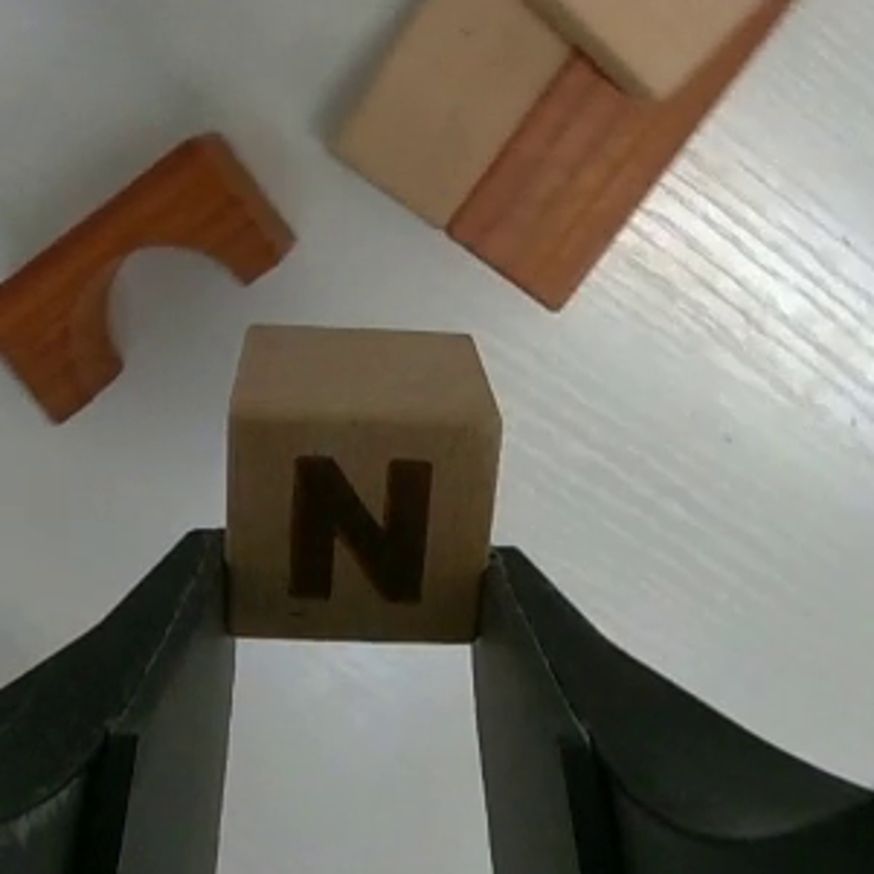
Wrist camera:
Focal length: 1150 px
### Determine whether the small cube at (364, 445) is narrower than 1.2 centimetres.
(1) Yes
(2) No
(2) No

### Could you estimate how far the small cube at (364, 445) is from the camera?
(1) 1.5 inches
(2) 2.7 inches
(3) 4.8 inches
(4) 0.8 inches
(3) 4.8 inches

